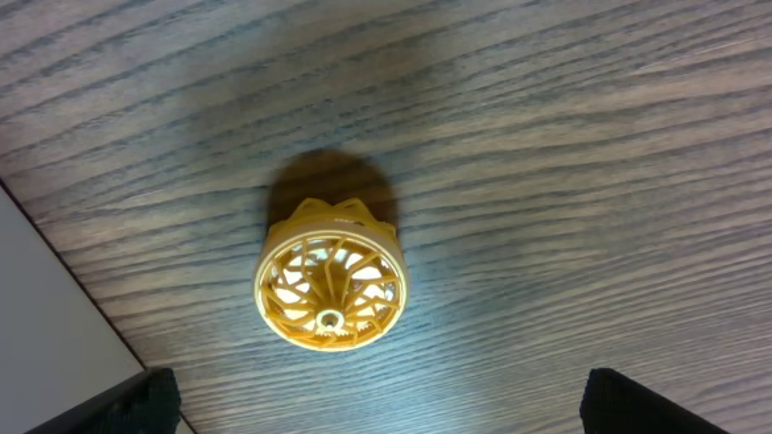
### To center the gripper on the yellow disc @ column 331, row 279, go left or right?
left

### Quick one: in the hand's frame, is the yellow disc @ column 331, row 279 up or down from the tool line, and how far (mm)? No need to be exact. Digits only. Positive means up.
4

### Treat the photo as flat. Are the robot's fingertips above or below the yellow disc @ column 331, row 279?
below

